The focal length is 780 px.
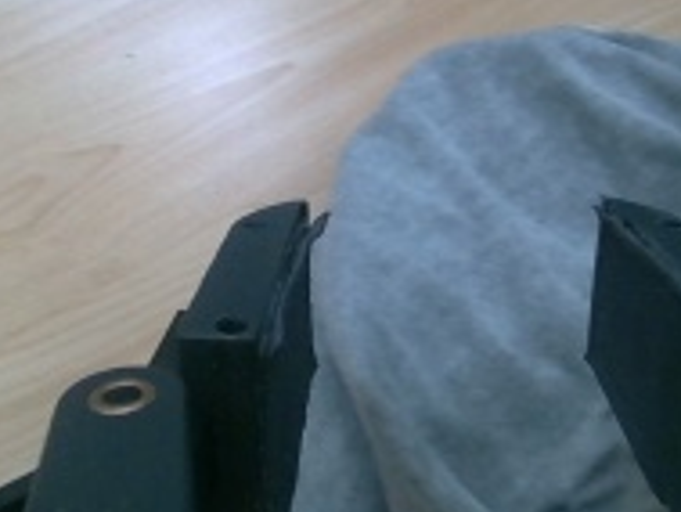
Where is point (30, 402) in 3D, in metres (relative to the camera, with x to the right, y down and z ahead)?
(-0.074, 0.035, 0.192)

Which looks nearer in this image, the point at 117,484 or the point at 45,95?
the point at 117,484

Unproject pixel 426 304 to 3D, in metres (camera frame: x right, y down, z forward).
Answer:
(0.019, 0.010, 0.170)

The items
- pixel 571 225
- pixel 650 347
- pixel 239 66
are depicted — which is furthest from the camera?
pixel 239 66

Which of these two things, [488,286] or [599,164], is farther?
[599,164]

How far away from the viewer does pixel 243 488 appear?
0.075m

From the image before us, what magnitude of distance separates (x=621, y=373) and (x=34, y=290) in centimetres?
16.9

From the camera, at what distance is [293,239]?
94 mm

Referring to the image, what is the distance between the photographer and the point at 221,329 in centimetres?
7.5

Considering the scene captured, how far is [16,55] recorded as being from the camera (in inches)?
11.19

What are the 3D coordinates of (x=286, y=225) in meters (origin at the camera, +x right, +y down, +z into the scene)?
(-0.006, -0.004, 0.096)

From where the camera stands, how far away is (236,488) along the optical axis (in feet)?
0.245

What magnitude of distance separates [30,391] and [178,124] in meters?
0.104

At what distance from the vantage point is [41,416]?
0.189 m

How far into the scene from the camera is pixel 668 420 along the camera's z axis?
79mm

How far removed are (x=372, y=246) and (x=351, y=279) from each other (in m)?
0.010

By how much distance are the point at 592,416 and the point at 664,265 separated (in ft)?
0.221

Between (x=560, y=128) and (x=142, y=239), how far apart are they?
0.121m

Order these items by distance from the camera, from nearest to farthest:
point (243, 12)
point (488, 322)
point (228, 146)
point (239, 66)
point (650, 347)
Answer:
point (650, 347) → point (488, 322) → point (228, 146) → point (239, 66) → point (243, 12)

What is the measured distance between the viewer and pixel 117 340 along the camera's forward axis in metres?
0.204

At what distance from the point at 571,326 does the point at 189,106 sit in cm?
15.9

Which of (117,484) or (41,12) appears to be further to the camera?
(41,12)

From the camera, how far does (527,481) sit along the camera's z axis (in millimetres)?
136
